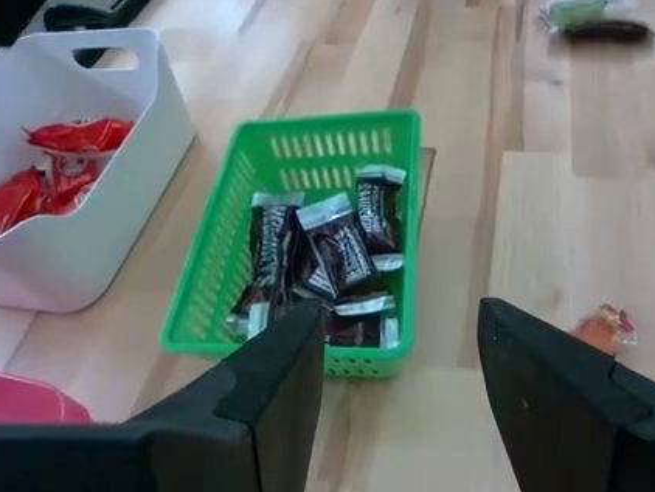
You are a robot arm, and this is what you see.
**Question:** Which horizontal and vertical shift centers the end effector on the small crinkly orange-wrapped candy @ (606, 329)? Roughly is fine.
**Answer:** right by 0.11 metres, then down by 0.07 metres

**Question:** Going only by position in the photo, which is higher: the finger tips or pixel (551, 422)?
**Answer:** the finger tips

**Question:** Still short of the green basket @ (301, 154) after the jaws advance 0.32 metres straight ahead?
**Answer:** no

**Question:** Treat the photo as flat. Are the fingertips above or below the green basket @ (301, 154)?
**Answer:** below

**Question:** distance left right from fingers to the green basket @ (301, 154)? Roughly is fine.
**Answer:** left by 0.05 metres

